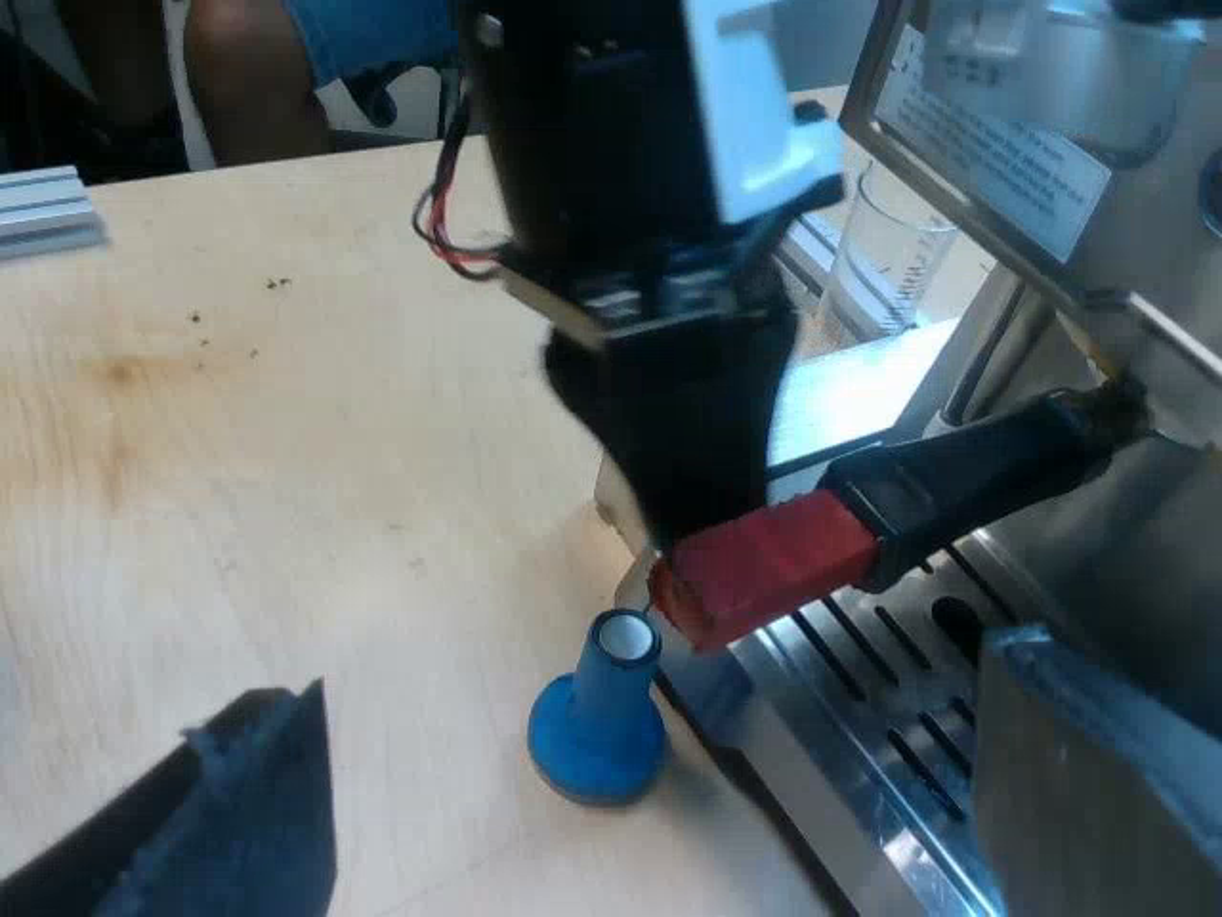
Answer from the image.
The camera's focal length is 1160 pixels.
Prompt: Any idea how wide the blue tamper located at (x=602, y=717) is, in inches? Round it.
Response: My estimate is 2in.

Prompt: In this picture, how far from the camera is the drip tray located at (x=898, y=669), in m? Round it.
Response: Maybe 0.41m.

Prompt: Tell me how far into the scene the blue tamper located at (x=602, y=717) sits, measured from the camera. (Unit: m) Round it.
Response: I'd say 0.40m.

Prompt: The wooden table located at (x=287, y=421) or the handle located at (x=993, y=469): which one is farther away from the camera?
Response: It would be the wooden table.

